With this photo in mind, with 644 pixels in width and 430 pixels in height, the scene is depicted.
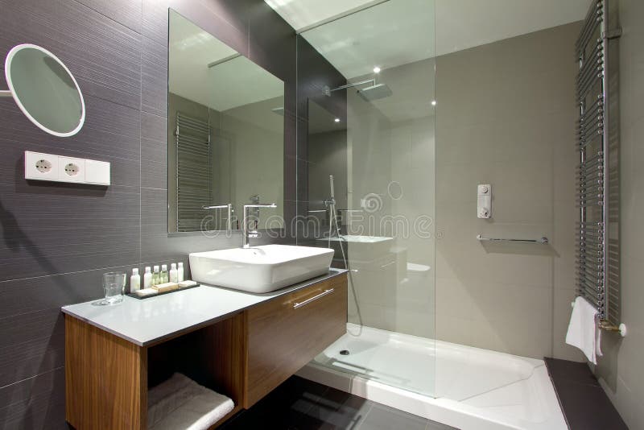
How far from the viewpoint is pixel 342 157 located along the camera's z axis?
235cm

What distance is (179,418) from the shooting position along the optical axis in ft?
3.33

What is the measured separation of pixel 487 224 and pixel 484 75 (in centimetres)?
124

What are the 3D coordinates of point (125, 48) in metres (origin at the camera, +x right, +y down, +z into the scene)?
(-0.82, -0.70, 1.25)

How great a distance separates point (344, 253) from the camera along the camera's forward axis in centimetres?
234

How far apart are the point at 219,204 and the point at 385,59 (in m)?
1.56

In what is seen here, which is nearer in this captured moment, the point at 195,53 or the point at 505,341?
the point at 195,53

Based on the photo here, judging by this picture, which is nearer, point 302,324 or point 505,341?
point 302,324

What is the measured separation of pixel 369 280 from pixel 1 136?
2100mm

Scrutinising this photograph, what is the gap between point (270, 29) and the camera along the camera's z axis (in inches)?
84.4

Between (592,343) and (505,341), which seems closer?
(592,343)

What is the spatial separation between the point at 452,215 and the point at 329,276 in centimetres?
145

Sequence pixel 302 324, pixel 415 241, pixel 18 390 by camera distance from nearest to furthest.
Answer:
pixel 18 390 → pixel 302 324 → pixel 415 241

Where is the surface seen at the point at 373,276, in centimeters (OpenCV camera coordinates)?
(40, 48, 231)

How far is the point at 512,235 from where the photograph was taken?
7.80 ft

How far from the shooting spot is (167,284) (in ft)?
4.40

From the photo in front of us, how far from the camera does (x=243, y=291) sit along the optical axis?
4.40 feet

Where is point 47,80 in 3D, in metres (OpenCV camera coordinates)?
(-0.92, -0.45, 1.00)

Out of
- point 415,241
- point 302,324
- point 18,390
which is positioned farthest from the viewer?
point 415,241

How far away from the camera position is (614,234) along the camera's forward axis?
164 centimetres

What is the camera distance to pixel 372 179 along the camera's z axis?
7.27ft

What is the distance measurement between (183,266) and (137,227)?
0.29m

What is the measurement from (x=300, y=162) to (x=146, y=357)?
1.81 meters
